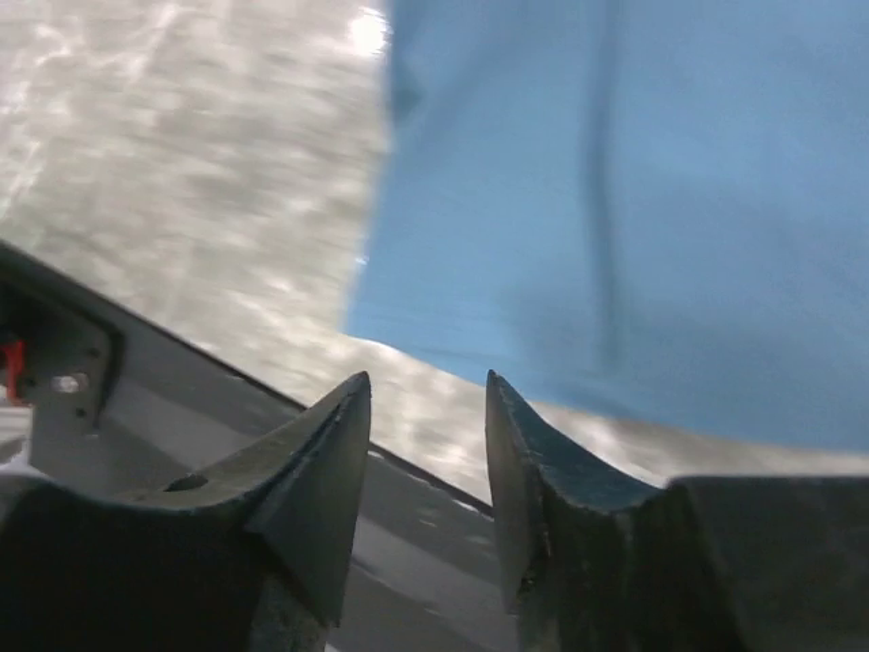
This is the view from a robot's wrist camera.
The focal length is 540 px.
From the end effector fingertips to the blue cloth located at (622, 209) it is 0.117 m.
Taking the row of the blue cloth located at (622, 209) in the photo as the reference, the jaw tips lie below it.
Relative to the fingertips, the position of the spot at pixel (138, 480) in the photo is lower.
